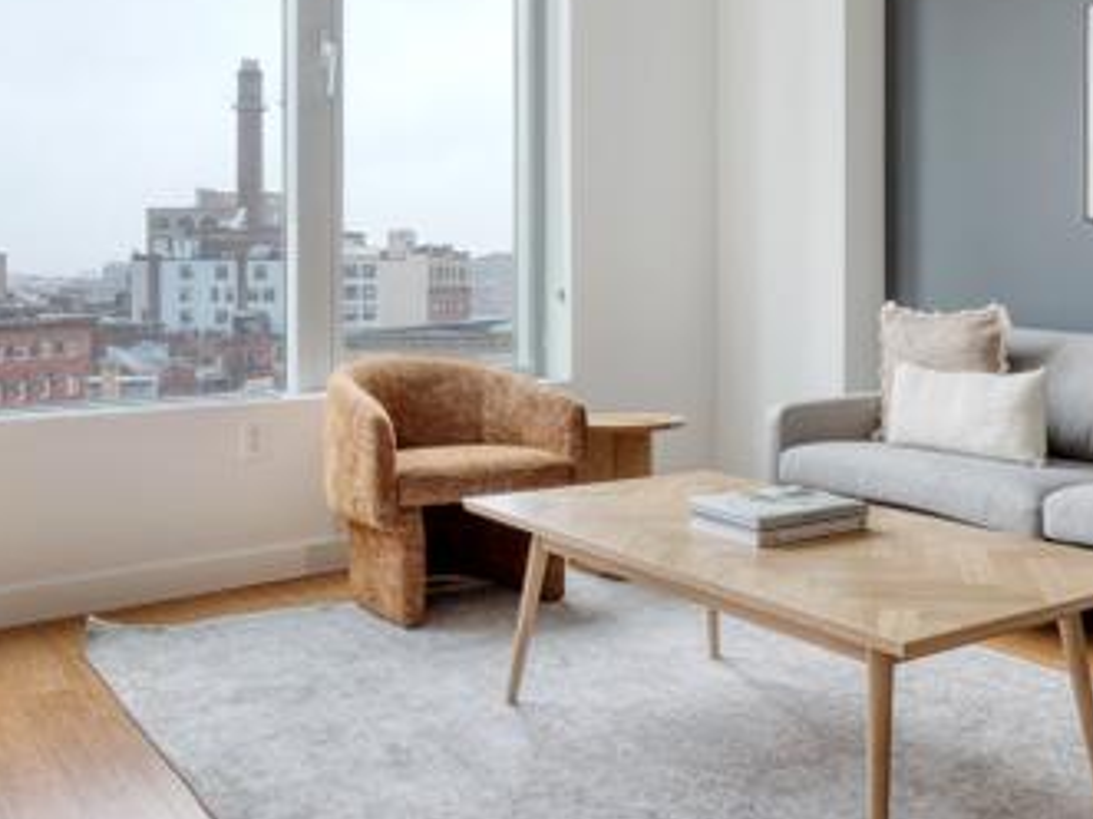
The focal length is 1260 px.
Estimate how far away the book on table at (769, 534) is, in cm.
262.0
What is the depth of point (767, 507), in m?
2.658
